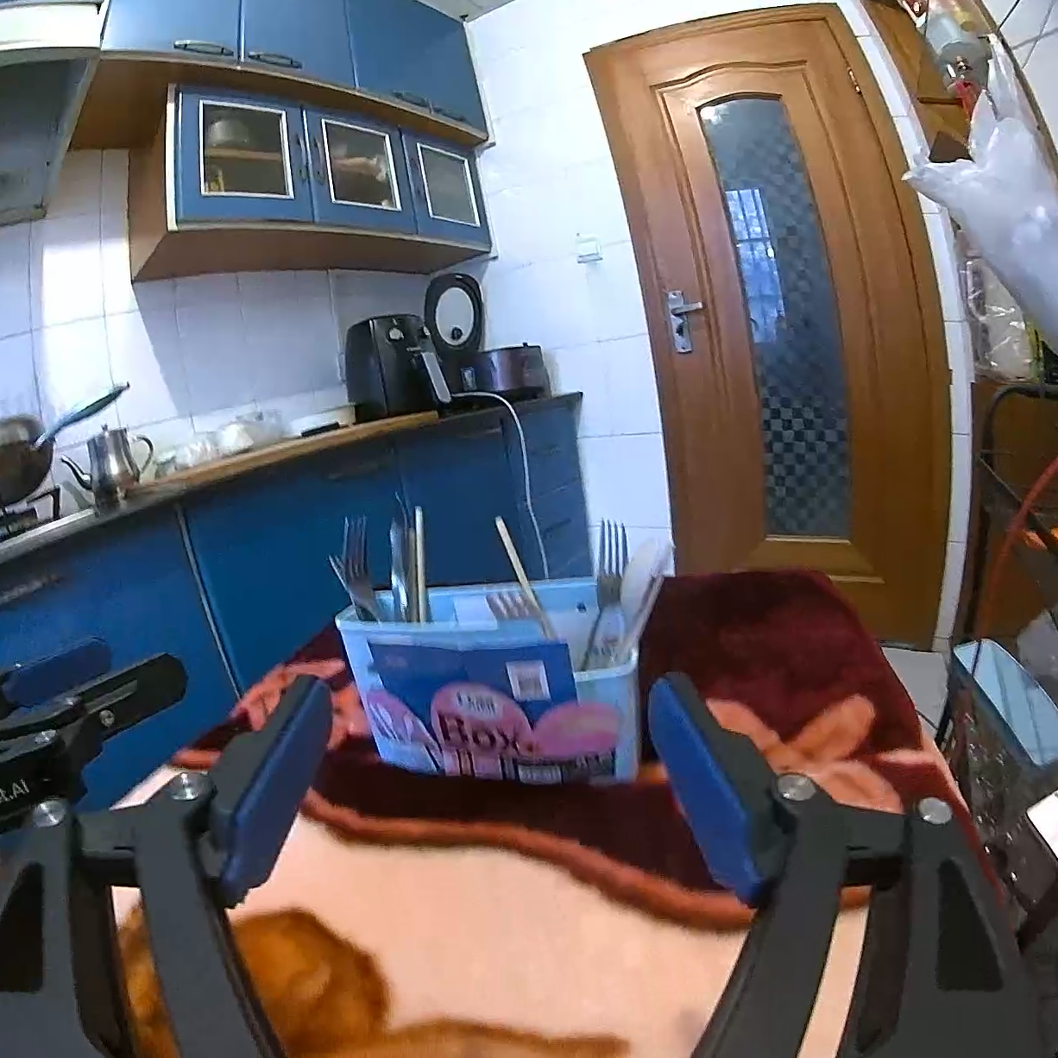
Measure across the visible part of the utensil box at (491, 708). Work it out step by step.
Actual span ≈ 13.1 cm
Edges: (483, 585), (496, 779)
Span in pixels = √((496 − 483)² + (779 − 585)²) = 194 px
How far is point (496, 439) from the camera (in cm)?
132.4
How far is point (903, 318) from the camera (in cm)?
95.6
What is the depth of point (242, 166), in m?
0.884
